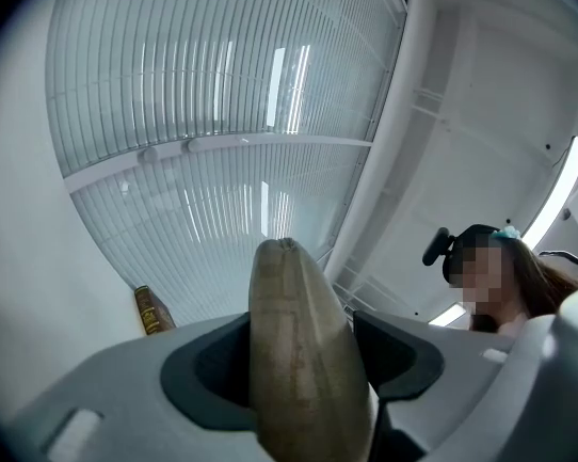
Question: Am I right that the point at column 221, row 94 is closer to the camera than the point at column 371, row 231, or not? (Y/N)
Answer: Y

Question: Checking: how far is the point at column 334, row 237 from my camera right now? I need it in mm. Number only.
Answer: 1640

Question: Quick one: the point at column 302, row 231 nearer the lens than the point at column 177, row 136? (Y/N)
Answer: N

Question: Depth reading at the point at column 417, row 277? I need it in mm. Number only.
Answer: 2156

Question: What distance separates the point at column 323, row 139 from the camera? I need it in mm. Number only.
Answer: 663

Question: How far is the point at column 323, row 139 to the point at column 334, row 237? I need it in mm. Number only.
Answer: 1137

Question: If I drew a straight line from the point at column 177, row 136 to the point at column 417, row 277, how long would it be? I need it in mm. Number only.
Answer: 3195

